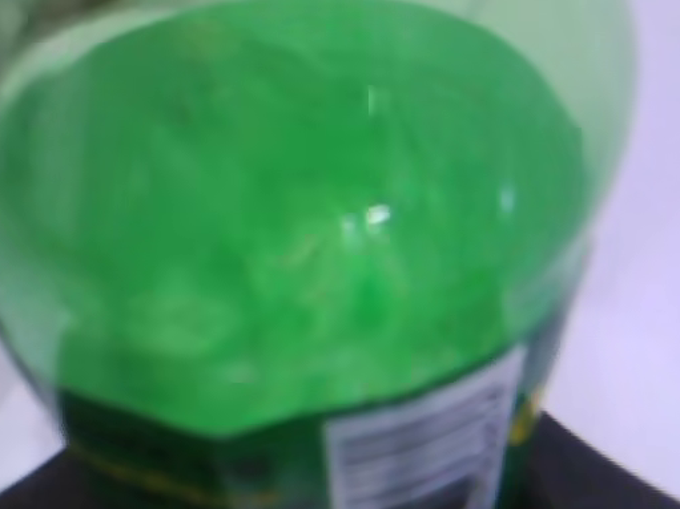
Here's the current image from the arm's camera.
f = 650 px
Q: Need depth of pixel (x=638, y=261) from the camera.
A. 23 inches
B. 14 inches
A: B
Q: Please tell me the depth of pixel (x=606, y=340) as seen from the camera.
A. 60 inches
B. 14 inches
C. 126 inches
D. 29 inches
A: B
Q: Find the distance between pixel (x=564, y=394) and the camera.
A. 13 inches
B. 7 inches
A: A
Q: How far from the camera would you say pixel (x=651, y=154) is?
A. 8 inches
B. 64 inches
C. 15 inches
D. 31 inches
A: C
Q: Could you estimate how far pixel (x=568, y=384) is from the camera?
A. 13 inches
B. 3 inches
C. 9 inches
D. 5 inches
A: A
